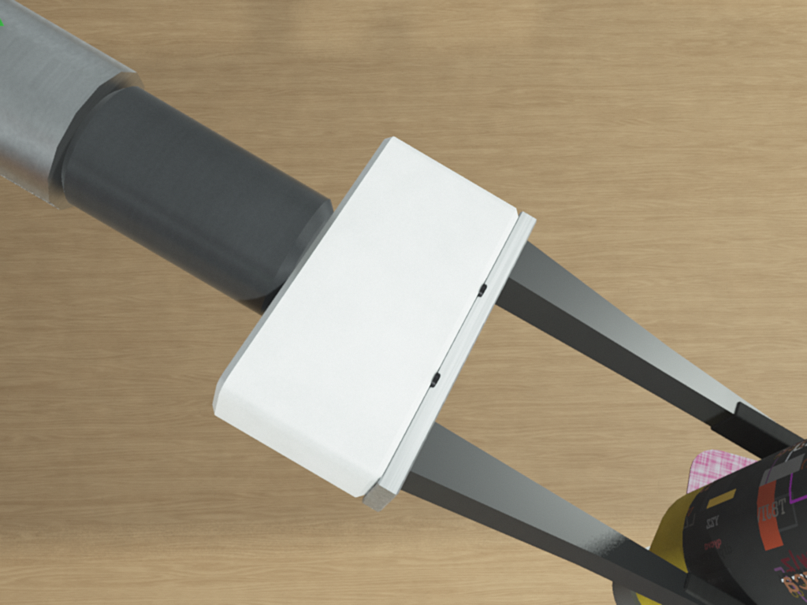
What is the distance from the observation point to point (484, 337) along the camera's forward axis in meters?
1.508

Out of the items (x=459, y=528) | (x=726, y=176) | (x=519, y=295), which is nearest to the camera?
(x=519, y=295)

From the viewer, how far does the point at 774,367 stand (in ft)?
4.884

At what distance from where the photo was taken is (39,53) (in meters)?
0.236

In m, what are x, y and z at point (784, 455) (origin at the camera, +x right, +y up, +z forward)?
(0.105, -0.042, 0.237)

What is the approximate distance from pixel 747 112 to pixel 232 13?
108.5 centimetres

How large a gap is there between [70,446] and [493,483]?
1.331m

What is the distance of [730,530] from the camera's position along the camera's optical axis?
244 millimetres

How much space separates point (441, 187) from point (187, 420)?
1252 mm

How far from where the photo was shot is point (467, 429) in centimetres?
143.6

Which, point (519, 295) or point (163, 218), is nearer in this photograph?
point (163, 218)

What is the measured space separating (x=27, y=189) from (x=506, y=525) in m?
0.168

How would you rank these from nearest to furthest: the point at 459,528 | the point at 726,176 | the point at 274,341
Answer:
the point at 274,341 < the point at 459,528 < the point at 726,176

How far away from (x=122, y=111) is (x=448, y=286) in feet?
0.342

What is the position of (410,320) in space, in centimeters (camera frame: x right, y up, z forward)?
(0.2, -0.5, 24.2)

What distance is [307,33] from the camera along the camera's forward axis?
1.802m

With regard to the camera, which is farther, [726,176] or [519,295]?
[726,176]

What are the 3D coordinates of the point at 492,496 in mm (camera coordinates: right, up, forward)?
(24, -52, 230)

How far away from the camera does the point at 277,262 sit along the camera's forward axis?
236mm

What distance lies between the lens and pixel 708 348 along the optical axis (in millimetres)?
1503

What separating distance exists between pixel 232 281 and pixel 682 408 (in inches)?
5.79

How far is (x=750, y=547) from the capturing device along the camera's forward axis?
0.771ft
